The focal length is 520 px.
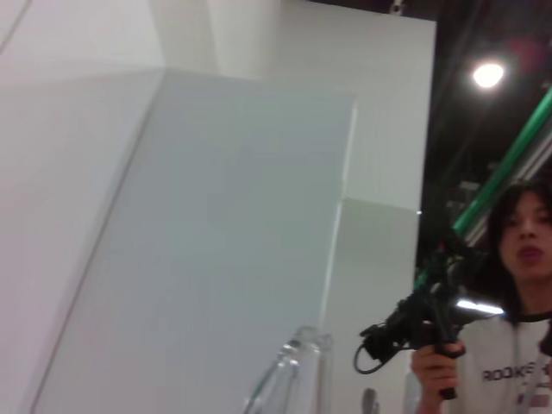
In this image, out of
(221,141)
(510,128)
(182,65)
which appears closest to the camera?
(221,141)

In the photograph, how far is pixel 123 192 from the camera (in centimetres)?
94.4

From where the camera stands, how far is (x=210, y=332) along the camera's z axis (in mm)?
837

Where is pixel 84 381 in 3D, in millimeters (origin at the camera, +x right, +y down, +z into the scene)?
(-281, 262, 805)

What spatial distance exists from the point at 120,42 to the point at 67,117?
0.19 m

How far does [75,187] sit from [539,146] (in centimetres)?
309.5

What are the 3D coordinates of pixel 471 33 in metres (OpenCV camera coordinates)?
(1.309, -1.152, 3.462)

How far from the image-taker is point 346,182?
209.1 cm

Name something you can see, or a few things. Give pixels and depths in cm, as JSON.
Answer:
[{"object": "person", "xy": [512, 260], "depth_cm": 116.3}]

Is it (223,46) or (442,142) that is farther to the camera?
(442,142)

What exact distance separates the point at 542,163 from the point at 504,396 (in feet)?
8.62

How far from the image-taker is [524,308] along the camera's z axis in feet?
3.72

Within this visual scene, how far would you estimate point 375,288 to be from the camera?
1.91 metres

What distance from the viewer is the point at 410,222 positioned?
2021 mm

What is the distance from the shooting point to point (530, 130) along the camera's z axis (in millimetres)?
3244

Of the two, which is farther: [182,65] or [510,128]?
[510,128]

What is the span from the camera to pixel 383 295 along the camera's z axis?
190.1cm

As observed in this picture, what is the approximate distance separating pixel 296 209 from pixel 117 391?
0.41m
